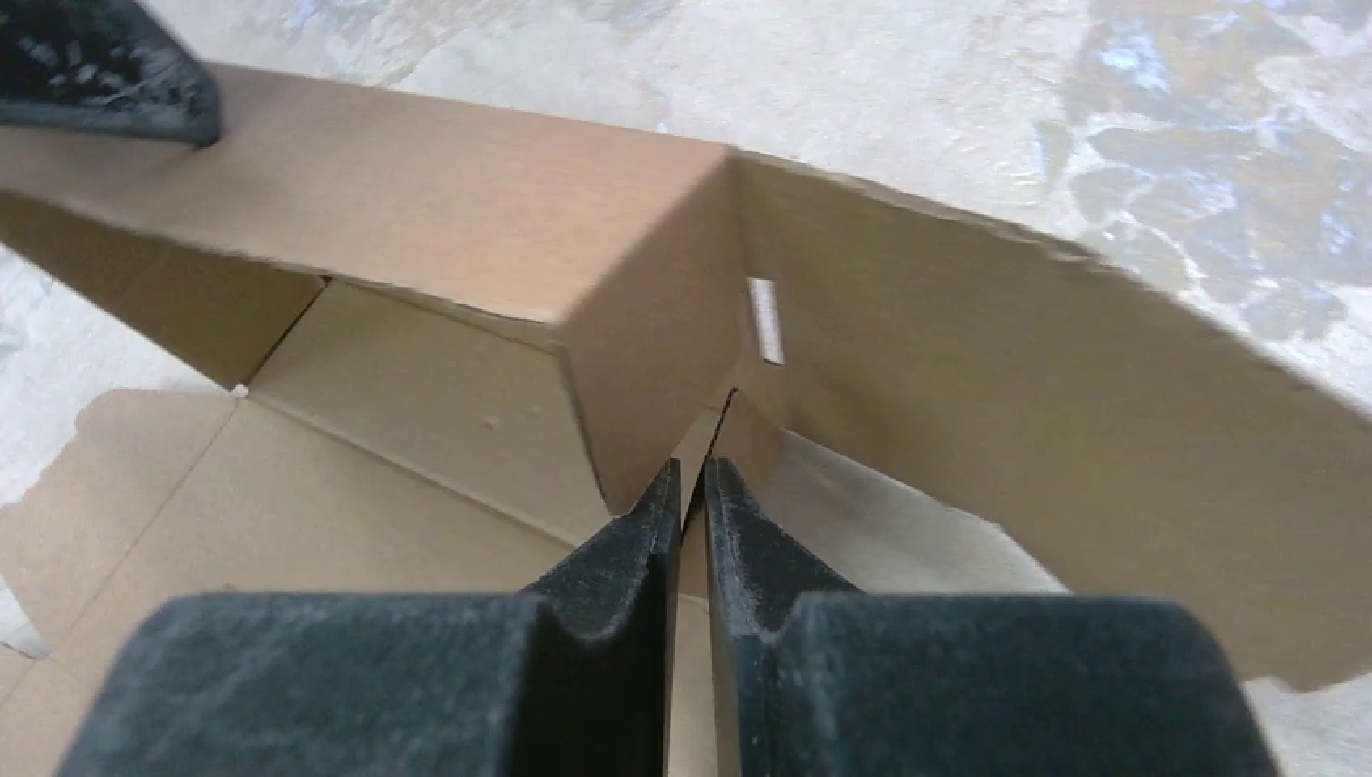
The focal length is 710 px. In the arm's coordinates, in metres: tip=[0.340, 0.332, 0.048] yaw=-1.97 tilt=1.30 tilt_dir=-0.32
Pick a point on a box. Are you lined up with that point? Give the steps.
Box: at (455, 271)
Going straight down, the gripper lands at: (691, 471)
Error right in the picture ~ -0.015 m
Error up in the picture ~ 0.011 m
Picture right, in the arm's axes = (cos(yaw), sin(yaw)) = (cos(-1.97), sin(-1.97)) = (-0.389, -0.921)
Picture up, in the arm's axes = (-sin(yaw), cos(yaw)) = (0.921, -0.389)
Move = error right * picture right + error up * picture up = -0.015 * (-0.389, -0.921) + 0.011 * (0.921, -0.389) = (0.016, 0.010) m
New position = tip + move = (0.340, 0.332) + (0.016, 0.010) = (0.356, 0.342) m
Distance to move = sqrt(0.016**2 + 0.010**2) = 0.019 m
Lined up (within 0.02 m)? 0.019 < 0.02, so yes
